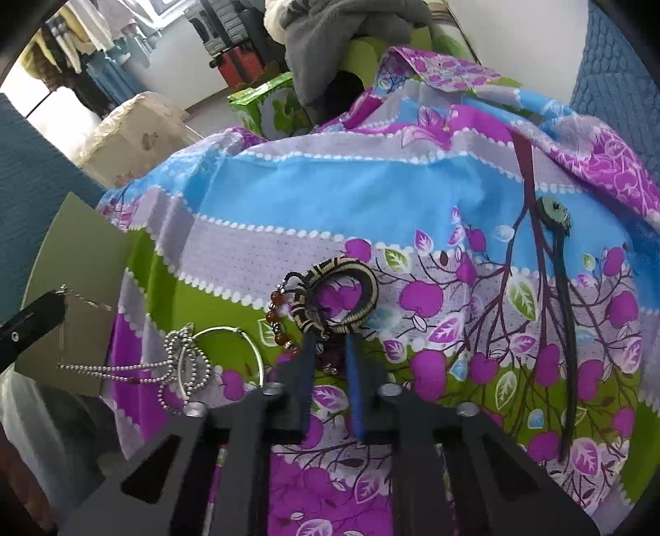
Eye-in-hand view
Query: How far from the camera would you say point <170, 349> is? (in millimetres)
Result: 149mm.
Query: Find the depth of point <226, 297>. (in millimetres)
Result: 160mm.
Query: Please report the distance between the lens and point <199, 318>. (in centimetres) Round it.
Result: 16cm.
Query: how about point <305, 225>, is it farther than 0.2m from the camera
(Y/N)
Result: N.
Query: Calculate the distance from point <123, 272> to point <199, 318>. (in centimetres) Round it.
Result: 13cm.
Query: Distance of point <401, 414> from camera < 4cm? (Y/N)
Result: N.
